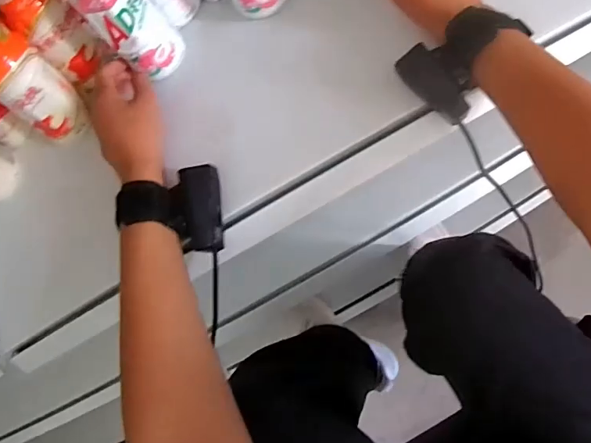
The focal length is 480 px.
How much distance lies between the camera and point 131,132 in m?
0.417

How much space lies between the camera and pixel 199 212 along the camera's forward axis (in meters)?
0.388

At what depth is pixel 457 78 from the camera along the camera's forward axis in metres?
0.346

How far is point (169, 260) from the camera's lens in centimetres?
37.1

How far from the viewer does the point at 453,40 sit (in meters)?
0.335

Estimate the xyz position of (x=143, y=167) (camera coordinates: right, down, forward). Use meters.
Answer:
(-0.136, -0.041, 0.411)

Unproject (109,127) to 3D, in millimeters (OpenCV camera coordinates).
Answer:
(-180, -78, 429)

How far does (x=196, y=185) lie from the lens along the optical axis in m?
0.391

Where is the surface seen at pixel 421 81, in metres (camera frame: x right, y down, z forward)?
(0.100, -0.112, 0.366)

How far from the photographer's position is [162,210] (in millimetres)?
391

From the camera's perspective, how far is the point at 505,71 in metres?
0.312

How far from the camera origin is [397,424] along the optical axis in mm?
1116

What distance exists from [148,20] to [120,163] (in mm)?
139
